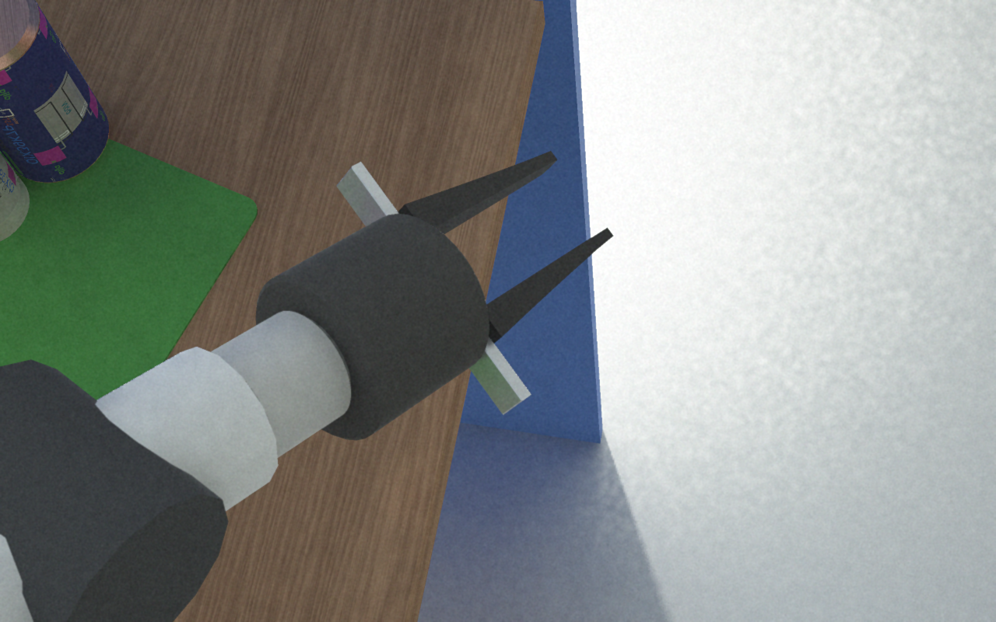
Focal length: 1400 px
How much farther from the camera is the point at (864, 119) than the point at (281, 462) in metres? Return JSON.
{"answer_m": 1.15}
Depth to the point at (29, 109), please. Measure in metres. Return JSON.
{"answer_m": 0.79}
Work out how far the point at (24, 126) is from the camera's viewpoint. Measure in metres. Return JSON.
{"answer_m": 0.81}
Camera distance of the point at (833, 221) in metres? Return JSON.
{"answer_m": 1.86}
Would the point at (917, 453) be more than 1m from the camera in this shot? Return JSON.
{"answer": true}
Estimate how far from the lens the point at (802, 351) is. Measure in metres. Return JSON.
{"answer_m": 1.79}
